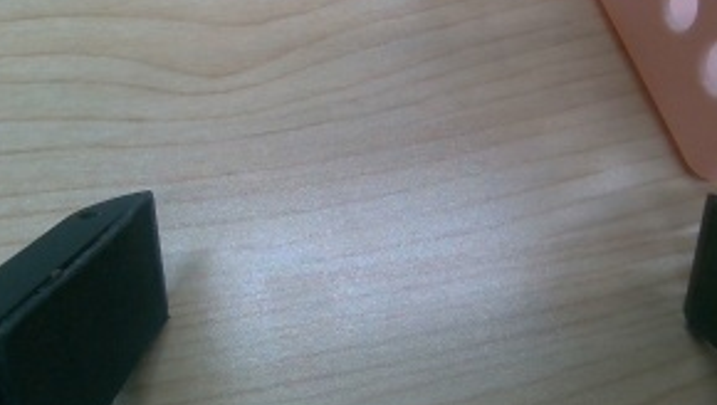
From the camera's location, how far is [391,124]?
11.4 cm

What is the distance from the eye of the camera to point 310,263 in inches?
4.00

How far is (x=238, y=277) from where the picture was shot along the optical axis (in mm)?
101

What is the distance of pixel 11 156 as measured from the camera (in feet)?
0.37

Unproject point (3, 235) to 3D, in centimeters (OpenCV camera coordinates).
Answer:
(-6.8, 0.6, 10.5)

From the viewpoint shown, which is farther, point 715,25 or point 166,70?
point 166,70

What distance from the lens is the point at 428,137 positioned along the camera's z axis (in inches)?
4.43

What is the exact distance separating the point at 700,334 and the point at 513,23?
0.253ft

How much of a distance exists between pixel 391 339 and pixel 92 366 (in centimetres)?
4.7

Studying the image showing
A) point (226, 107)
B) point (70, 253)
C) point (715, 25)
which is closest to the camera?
point (70, 253)

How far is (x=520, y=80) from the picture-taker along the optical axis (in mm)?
118

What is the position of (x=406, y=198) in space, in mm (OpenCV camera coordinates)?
(10, -1, 106)

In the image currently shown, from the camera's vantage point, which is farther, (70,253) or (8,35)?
(8,35)

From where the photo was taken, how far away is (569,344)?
0.09 metres

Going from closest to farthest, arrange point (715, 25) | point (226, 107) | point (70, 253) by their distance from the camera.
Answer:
point (70, 253), point (715, 25), point (226, 107)

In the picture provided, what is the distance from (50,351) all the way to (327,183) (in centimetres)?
5.9

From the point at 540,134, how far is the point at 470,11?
37 millimetres

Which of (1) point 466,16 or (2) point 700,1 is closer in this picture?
(2) point 700,1

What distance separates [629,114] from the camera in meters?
0.11

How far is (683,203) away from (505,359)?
0.160ft

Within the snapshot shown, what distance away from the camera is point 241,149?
11.2 centimetres

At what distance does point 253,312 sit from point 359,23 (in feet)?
0.23

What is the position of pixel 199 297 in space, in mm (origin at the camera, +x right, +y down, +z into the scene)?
(-29, 17, 99)
